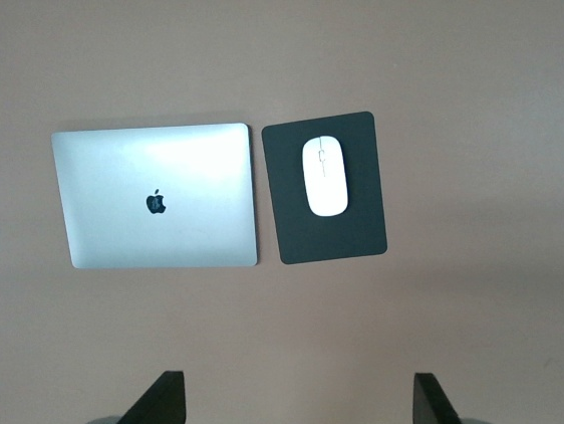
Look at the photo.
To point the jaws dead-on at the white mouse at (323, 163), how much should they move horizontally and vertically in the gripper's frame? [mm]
10 mm to the right / 144 mm up
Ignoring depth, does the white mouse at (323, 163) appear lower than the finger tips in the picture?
no
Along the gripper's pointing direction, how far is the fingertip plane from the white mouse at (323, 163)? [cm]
40.5 cm
